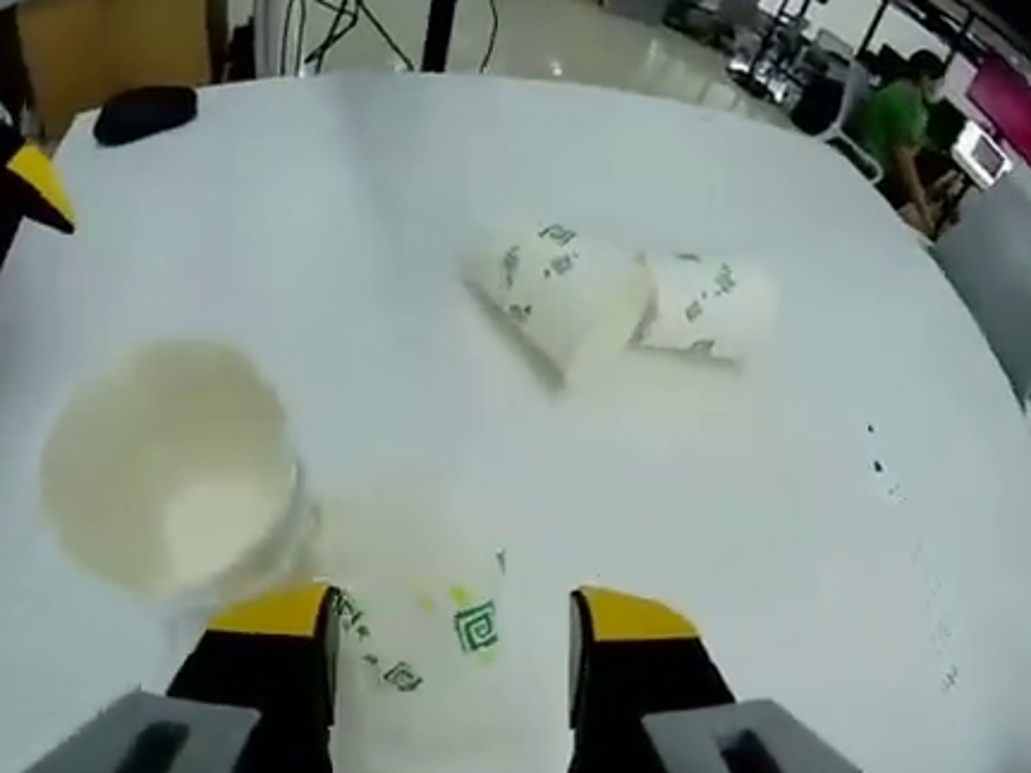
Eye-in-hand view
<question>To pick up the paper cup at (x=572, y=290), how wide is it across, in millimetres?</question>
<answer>63 mm</answer>
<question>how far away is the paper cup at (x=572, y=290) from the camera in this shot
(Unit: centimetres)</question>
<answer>23.4 cm</answer>
